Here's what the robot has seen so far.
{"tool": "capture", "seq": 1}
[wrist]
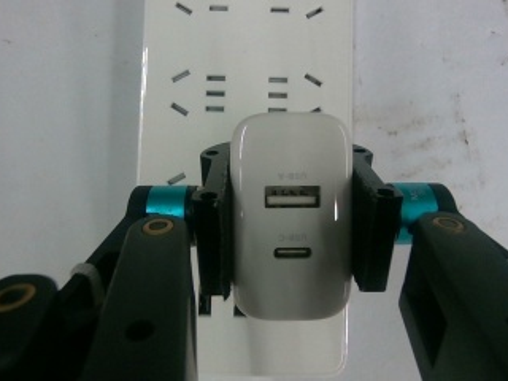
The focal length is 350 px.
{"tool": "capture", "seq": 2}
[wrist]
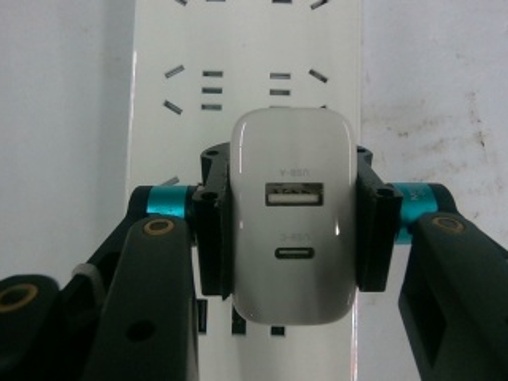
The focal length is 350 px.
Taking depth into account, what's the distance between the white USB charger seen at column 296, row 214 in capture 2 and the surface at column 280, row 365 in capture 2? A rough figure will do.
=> distance from the white USB charger seen at column 296, row 214 in capture 2 to the surface at column 280, row 365 in capture 2 is roughly 6 cm
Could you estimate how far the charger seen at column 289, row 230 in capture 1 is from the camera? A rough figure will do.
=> The charger seen at column 289, row 230 in capture 1 is at a depth of 9 cm.
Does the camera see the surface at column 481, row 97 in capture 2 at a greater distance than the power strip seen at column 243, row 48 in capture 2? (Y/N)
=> Y
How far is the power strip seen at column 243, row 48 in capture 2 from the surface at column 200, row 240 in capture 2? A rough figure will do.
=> The power strip seen at column 243, row 48 in capture 2 and the surface at column 200, row 240 in capture 2 sit about 8 cm from each other.
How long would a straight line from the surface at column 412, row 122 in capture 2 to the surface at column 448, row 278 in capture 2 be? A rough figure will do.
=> In the real scene, the surface at column 412, row 122 in capture 2 and the surface at column 448, row 278 in capture 2 are separated by 11 cm, point to point.
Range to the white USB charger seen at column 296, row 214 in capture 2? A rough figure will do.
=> Relative to the camera, the white USB charger seen at column 296, row 214 in capture 2 sits at a depth of 9 cm.
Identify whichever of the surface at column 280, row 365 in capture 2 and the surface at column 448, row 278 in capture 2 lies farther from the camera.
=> Comparing the surface at column 448, row 278 in capture 2 and the surface at column 280, row 365 in capture 2, the more distant object is the surface at column 280, row 365 in capture 2.
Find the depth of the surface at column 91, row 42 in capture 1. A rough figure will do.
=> The camera is separated from the surface at column 91, row 42 in capture 1 by 17 cm.
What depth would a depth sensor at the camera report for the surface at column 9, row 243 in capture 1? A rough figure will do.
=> From where the picture was taken, the surface at column 9, row 243 in capture 1 is about 17 cm away.
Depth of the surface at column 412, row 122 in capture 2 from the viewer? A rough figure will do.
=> Along the camera's viewing axis, the surface at column 412, row 122 in capture 2 is 16 cm out.
